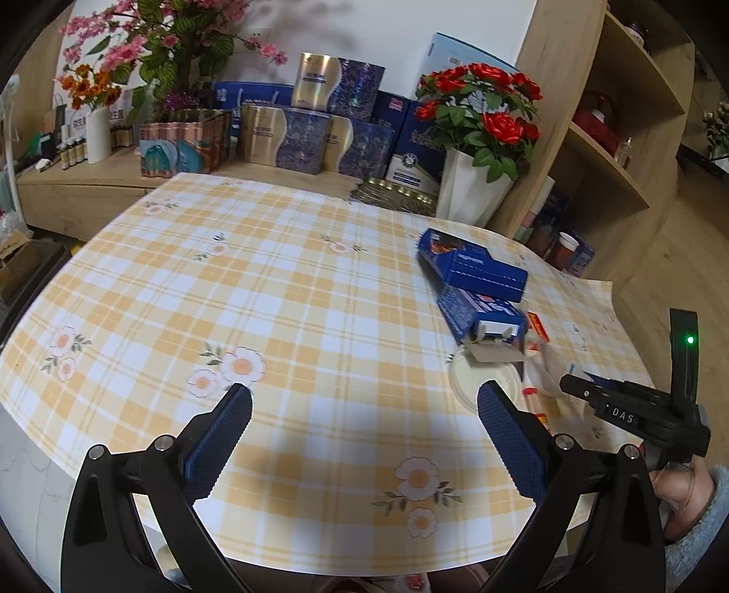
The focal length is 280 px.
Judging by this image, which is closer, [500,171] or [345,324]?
[345,324]

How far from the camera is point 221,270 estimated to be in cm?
29.8

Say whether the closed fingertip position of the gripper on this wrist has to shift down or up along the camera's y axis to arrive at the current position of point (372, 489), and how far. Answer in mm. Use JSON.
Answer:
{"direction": "down", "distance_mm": 104}

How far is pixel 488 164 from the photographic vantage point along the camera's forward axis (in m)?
0.442

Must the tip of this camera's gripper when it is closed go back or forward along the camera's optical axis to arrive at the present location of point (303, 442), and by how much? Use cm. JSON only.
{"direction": "forward", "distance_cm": 6.1}

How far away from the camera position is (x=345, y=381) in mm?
242

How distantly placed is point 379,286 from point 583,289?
66.7 centimetres

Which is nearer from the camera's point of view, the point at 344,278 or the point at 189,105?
the point at 344,278

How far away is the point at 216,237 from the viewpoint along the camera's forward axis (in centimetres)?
33.9

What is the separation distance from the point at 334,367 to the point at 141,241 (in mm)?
318

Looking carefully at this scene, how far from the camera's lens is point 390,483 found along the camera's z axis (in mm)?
183

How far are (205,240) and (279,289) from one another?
140 millimetres

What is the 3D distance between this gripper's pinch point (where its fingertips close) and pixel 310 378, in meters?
0.117

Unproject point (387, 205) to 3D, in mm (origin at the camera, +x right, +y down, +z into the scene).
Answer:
(59, -229, 631)

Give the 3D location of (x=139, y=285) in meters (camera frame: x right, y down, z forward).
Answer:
(-0.250, -0.020, 0.242)

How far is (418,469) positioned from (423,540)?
0.063 metres

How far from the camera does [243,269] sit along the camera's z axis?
30.8 centimetres

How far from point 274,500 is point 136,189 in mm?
752

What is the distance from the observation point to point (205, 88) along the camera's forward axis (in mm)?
561

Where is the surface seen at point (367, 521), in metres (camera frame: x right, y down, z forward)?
(0.003, 0.156, 0.157)

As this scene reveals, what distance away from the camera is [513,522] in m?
0.166

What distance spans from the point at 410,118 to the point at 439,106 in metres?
0.244

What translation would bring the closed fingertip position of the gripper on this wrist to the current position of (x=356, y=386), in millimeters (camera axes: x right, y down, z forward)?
(-5, 39, 111)

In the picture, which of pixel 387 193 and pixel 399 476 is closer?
pixel 399 476

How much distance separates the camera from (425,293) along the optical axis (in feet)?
1.214

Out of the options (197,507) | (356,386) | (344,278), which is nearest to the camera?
(197,507)

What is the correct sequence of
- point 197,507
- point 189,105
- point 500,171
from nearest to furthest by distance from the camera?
point 197,507
point 500,171
point 189,105
